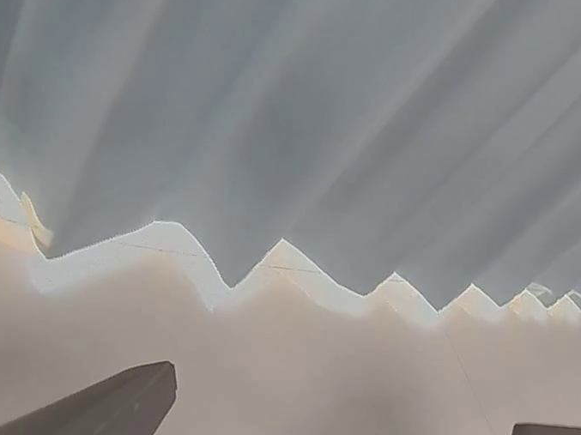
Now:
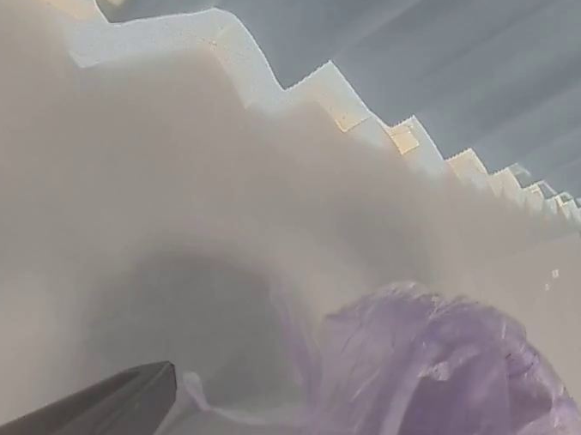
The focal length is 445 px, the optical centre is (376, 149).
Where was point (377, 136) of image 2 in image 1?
[354, 306]
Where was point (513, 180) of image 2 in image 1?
[535, 302]
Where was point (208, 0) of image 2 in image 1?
[146, 216]
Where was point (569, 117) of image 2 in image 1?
[568, 232]
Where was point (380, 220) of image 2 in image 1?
[362, 392]
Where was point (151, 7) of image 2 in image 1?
[86, 238]
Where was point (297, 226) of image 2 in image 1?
[258, 418]
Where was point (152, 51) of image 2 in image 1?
[104, 269]
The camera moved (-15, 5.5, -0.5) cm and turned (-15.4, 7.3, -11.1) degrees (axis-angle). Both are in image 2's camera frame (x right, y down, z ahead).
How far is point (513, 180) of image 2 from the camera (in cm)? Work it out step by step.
In image 1: (535, 302)
Lens distortion: too large to triangulate
Depth ~ 119.6 cm
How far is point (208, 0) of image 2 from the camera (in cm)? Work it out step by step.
In image 1: (146, 216)
Lens distortion: too large to triangulate
Depth ~ 45.5 cm
